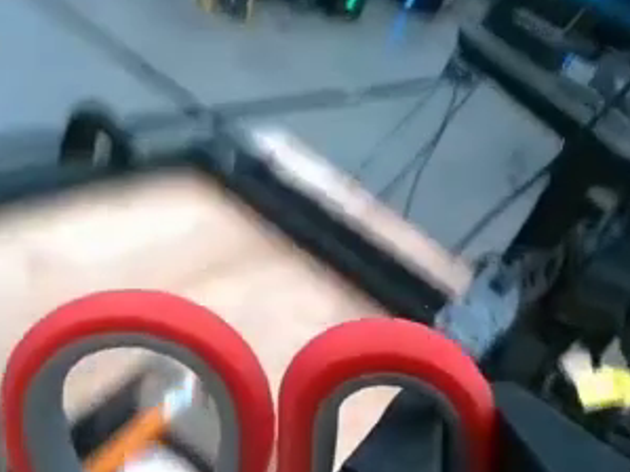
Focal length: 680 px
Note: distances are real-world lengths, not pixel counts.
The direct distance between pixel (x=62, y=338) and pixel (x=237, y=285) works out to 46 cm.
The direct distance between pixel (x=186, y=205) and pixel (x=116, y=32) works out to 280 cm.
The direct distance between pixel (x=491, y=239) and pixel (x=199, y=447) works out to 279 cm.
